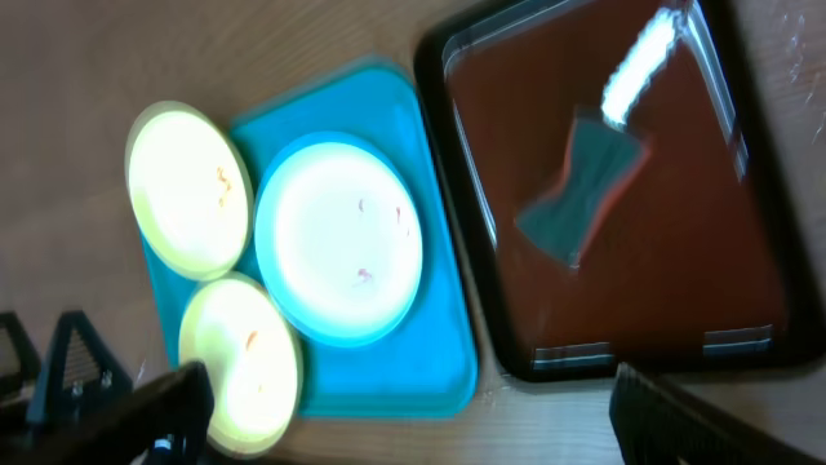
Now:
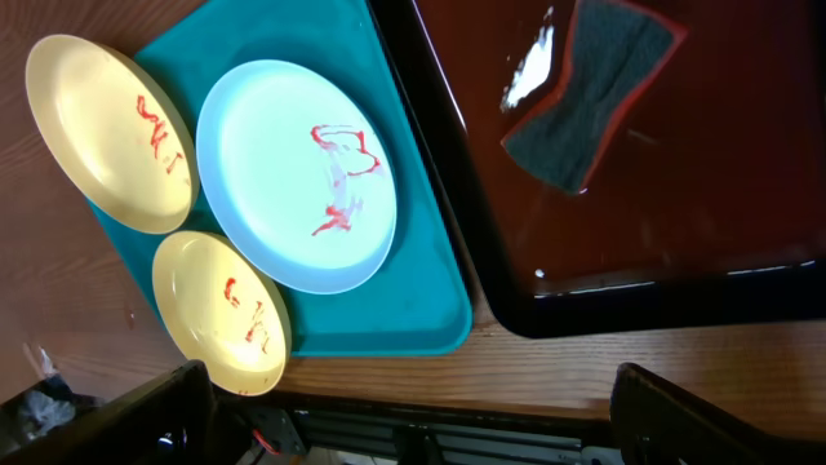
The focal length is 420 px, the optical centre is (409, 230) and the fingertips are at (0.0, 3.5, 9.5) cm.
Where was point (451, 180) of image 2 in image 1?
[470, 250]
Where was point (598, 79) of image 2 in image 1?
[588, 178]
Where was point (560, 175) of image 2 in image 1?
[560, 251]
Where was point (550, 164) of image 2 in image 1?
[552, 241]
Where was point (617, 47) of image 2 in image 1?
[601, 155]
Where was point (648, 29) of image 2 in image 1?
[623, 145]
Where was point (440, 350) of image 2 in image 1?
[443, 413]
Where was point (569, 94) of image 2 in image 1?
[568, 187]
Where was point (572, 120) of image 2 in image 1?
[569, 207]
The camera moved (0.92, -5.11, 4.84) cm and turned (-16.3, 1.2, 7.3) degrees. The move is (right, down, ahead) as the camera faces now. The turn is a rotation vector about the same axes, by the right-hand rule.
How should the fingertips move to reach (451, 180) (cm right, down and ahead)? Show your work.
In image 1: (470, 250)
Lens distortion: small
With the camera's turn undone = (470, 250) rotated by (16.3, -1.2, -7.3) degrees = (457, 121)
Disparity in y = 121 − 180 = -59 px
Pixels from centre = 121 − 230 = -109 px
Depth = (focal length × move down − pixels from centre × move ahead) ÷ disparity = (420 × (-5.11) − (-109) × 4.84) ÷ (-59) = (-2146.2 − (-527.56)) ÷ (-59) = -1618.64 ÷ (-59) = 27.4 cm
Right of the camera = (x − centre x) × depth ÷ focal length = (451 − 409) × 27.4 ÷ 420 = 2.7 cm
Down from the camera = (y − centre y) × depth ÷ focal length = (180 − 230) × 27.4 ÷ 420 = -3.3 cm
Offset = (right, down, depth) − fingertips = (2.7, -3.3, 27.4) − (0.0, 3.5, 9.5) = (2.7, -6.8, 17.9) cm
Between the fingers? no
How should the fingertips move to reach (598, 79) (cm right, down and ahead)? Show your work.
In image 1: (588, 178)
Lens distortion: small
With the camera's turn undone = (588, 178) rotated by (16.3, -1.2, -7.3) degrees = (576, 25)
Disparity in y = 25 − 79 = -54 px
Pixels from centre = 25 − 230 = -205 px
Depth = (focal length × move down − pixels from centre × move ahead) ÷ disparity = (420 × (-5.11) − (-205) × 4.84) ÷ (-54) = (-2146.2 − (-992.2)) ÷ (-54) = -1154 ÷ (-54) = 21.4 cm
Right of the camera = (x − centre x) × depth ÷ focal length = (598 − 409) × 21.4 ÷ 420 = 9.6 cm
Down from the camera = (y − centre y) × depth ÷ focal length = (79 − 230) × 21.4 ÷ 420 = -7.7 cm
Offset = (right, down, depth) − fingertips = (9.6, -7.7, 21.4) − (0.0, 3.5, 9.5) = (9.6, -11.2, 11.9) cm
Between the fingers? no
